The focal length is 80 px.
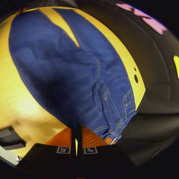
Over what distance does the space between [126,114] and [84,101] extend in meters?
0.188

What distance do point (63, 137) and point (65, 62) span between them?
15.4 centimetres

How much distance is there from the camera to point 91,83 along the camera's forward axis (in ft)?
0.578

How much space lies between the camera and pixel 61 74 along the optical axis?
0.140 metres

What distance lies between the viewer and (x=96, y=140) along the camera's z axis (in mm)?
80

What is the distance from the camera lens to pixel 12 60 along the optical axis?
92mm

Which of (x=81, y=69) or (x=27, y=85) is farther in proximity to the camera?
(x=81, y=69)

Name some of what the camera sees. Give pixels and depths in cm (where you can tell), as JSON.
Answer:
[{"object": "jeans", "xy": [65, 74], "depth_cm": 14.5}, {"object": "dark block", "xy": [7, 141]}, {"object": "waist", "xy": [115, 119], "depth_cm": 20.4}]

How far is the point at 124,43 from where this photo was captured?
17.16 inches

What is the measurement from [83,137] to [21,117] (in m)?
0.111

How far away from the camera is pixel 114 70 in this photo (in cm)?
25.5

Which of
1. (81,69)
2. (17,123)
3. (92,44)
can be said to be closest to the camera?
(17,123)

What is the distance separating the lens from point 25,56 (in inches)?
4.12

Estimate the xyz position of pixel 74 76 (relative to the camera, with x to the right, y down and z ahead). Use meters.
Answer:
(-0.029, -0.030, 0.156)

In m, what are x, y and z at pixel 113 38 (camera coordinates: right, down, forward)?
(0.162, -0.352, 0.381)

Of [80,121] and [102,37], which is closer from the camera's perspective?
[80,121]

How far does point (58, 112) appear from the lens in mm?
125

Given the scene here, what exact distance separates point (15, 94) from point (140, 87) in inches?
21.80
